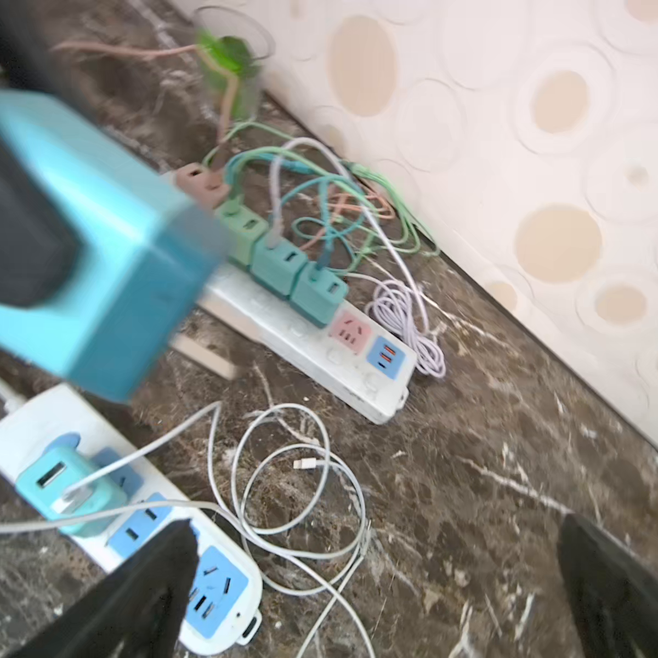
| depth at the teal plug @ [317, 295] | 31 cm |
| distance from camera to the long white power strip @ [57, 419] | 23 cm |
| lateral move to align with the long white power strip @ [57, 419] | Left by 20 cm |
| left or right the teal plug @ [317, 295] | Left |
